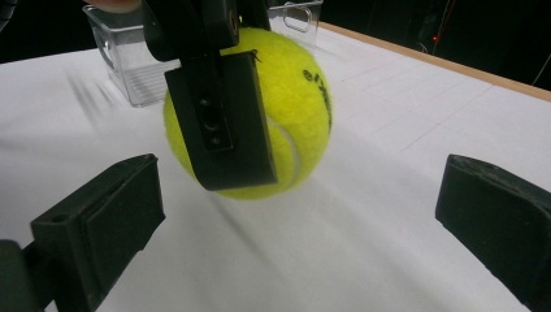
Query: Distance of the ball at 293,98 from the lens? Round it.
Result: 9cm
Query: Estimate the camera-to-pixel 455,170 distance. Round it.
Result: 8cm
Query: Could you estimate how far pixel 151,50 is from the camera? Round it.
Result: 7cm
